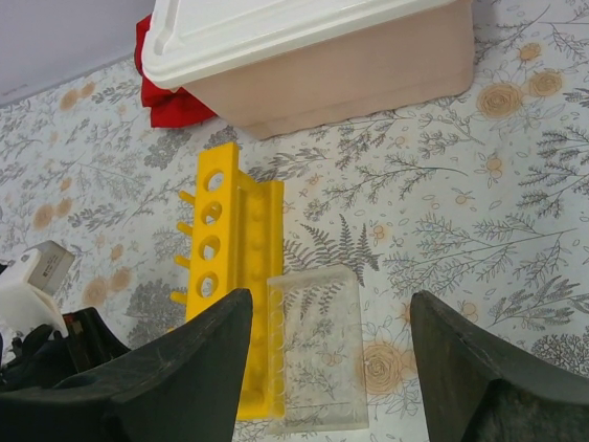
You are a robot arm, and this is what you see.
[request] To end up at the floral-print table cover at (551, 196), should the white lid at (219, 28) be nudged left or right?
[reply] Right.
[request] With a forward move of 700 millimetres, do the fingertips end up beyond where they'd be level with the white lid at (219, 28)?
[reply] Yep.
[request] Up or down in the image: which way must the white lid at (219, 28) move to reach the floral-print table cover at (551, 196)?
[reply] Down.
